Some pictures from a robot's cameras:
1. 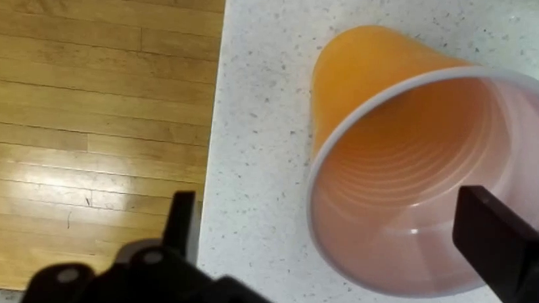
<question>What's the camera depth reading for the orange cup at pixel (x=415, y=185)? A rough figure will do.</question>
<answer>0.23 m</answer>
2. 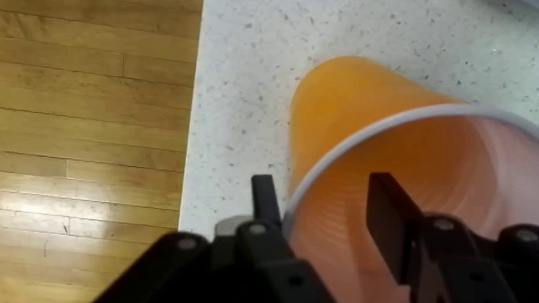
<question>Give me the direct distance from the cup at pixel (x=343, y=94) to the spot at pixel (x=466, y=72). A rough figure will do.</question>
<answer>0.10 m</answer>
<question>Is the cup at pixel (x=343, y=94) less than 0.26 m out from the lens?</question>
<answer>Yes</answer>
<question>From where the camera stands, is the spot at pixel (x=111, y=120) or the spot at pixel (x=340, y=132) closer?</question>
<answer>The spot at pixel (x=340, y=132)</answer>
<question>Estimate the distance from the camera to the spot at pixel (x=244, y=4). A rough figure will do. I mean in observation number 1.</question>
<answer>0.25 m</answer>
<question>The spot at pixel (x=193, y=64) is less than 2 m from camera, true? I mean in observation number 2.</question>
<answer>Yes</answer>
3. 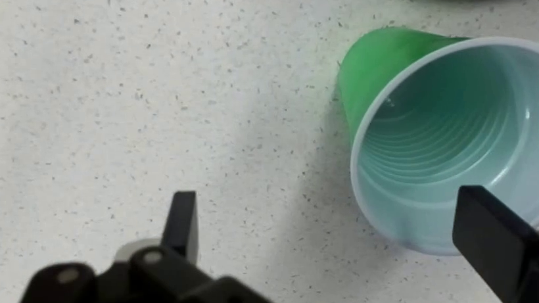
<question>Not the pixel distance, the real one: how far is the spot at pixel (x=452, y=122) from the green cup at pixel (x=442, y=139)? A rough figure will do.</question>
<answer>0.01 m</answer>
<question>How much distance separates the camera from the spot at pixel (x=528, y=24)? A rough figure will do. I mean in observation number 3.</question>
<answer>0.28 m</answer>
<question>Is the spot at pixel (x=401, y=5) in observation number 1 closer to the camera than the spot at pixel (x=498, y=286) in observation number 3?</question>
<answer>No</answer>
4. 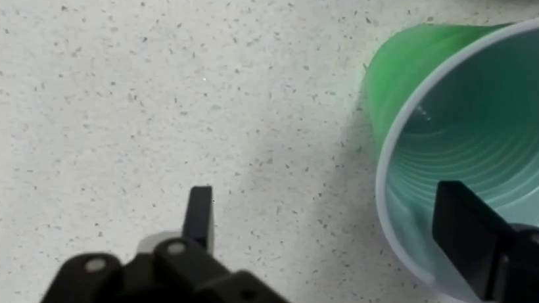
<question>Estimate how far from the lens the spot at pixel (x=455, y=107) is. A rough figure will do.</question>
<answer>0.25 m</answer>
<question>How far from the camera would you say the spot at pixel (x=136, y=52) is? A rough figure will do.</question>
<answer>0.24 m</answer>
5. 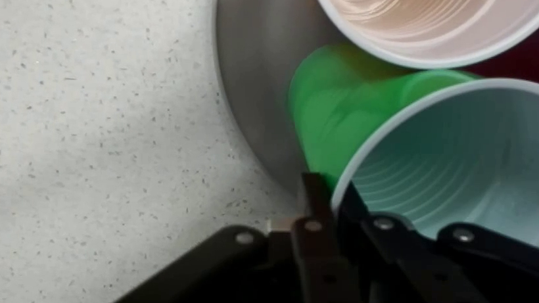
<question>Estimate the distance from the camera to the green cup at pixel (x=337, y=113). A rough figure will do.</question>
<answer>0.18 m</answer>
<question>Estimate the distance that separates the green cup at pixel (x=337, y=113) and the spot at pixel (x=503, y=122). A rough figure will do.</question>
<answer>0.06 m</answer>
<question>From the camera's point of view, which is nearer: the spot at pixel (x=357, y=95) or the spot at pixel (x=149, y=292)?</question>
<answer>The spot at pixel (x=149, y=292)</answer>
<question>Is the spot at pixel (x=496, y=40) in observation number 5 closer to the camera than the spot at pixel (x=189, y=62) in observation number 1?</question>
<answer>Yes</answer>
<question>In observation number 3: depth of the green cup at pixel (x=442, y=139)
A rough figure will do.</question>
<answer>0.27 m</answer>
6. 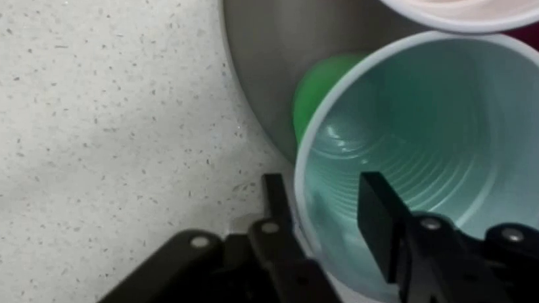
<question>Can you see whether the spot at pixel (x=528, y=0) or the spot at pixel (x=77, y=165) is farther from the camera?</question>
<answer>The spot at pixel (x=77, y=165)</answer>
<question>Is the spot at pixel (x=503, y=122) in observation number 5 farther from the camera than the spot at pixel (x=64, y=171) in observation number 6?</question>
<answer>No</answer>
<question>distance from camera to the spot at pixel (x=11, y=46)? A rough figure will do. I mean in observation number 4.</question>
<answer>0.24 m</answer>
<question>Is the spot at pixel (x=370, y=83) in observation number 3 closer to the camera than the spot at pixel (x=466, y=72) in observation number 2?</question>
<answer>Yes</answer>
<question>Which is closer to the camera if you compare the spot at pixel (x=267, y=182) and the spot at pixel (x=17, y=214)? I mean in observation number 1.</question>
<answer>The spot at pixel (x=267, y=182)</answer>
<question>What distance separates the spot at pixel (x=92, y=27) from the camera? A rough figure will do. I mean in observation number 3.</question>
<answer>0.27 m</answer>
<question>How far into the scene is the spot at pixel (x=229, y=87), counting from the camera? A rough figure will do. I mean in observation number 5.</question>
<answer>0.28 m</answer>
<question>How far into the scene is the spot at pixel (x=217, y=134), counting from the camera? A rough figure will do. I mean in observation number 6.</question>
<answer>0.27 m</answer>
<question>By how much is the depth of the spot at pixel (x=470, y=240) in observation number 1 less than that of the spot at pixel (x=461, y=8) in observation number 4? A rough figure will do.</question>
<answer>0.08 m</answer>
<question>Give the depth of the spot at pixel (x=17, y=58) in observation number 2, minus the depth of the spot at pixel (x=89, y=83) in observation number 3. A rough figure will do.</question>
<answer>0.78 m</answer>
